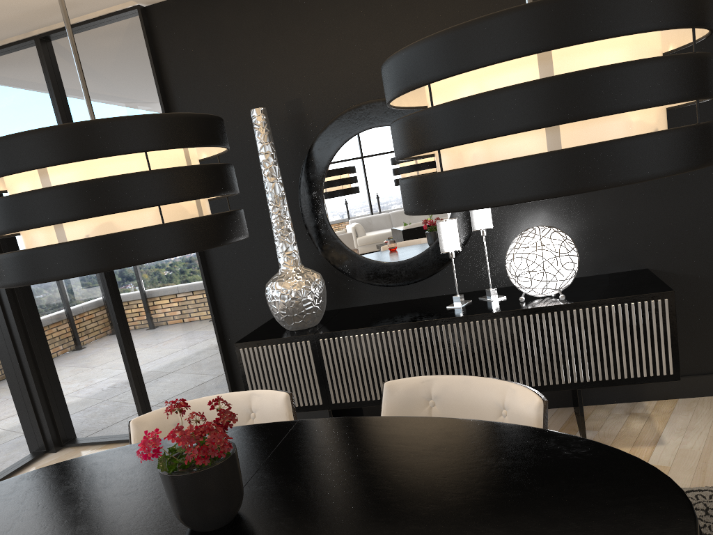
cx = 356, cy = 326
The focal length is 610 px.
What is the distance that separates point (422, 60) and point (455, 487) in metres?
0.93

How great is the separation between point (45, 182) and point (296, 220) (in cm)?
266

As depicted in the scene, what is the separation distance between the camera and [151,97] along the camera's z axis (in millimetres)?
3780

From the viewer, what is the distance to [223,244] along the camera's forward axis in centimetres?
124

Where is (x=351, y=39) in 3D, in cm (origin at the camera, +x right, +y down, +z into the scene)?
(-3, -160, 342)

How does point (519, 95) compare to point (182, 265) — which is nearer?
point (519, 95)

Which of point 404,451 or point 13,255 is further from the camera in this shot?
point 404,451

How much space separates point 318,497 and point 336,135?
2.55 metres

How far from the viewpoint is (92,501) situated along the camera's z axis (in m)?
1.73

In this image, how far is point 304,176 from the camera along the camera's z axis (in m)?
3.66

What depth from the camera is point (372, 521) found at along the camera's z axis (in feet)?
4.44

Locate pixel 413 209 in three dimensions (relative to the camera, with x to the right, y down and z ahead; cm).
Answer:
(10, -20, 105)

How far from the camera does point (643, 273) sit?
10.7 ft

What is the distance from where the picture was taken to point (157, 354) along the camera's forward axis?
425cm

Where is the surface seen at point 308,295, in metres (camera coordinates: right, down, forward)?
(-0.26, -0.17, 3.35)

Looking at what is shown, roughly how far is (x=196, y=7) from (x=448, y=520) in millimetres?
3406

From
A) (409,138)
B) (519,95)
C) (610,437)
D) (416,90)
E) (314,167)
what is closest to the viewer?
(519,95)

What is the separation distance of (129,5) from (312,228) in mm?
1677

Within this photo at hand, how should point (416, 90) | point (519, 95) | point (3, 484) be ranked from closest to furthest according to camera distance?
point (519, 95) < point (416, 90) < point (3, 484)

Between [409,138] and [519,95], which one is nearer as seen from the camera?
[519,95]

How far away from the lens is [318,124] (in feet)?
11.8

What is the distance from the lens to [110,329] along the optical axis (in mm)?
4282

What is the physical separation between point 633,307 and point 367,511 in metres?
1.99
